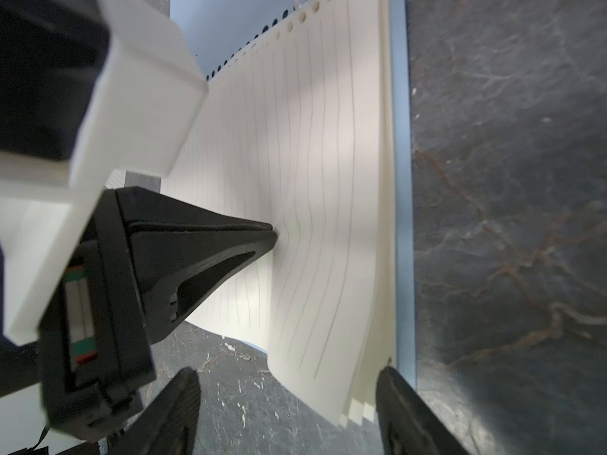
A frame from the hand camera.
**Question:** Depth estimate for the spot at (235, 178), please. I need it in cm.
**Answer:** 19.7 centimeters

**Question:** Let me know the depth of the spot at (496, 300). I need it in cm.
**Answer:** 9.7 centimeters

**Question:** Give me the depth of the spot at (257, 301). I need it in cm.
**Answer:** 17.9 centimeters

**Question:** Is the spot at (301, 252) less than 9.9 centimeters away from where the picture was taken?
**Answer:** no

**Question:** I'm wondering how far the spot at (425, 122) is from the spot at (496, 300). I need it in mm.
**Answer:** 64 millimeters

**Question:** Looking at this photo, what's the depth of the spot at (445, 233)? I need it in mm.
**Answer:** 107 millimeters

